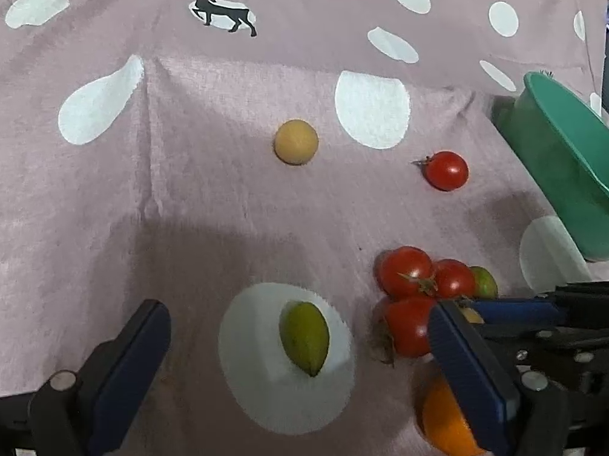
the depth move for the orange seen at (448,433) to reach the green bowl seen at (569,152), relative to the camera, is farther
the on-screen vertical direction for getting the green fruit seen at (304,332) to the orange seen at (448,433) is down
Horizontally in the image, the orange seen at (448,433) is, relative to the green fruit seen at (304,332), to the right.
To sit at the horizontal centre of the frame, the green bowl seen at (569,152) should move left.
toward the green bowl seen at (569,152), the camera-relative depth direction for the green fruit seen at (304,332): farther
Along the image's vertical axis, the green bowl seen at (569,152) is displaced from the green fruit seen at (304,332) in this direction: up.
